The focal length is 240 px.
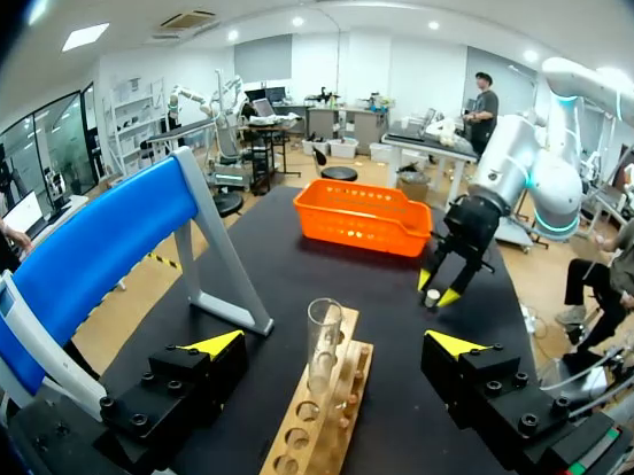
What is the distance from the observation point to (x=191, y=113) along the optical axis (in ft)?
14.052

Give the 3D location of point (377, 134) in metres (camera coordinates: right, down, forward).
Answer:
(0.956, -1.678, 3.631)

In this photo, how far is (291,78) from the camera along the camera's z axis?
4715 mm

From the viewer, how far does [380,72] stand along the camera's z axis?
395.9 centimetres

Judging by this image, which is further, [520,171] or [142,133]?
[142,133]

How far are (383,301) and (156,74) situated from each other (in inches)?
207.78

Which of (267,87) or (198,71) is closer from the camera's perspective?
(198,71)

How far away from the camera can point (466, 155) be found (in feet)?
4.652

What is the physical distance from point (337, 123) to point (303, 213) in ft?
12.409

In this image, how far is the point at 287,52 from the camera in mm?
4359

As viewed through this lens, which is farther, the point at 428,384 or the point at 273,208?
the point at 273,208

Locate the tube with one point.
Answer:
[323, 324]

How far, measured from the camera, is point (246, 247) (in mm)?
527

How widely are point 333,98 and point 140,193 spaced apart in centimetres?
439.6

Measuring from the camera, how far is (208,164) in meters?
3.118

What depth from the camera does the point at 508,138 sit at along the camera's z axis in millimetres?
298

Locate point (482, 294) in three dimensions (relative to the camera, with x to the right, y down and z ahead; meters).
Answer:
(0.331, 0.112, 0.397)

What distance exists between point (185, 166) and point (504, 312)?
559mm
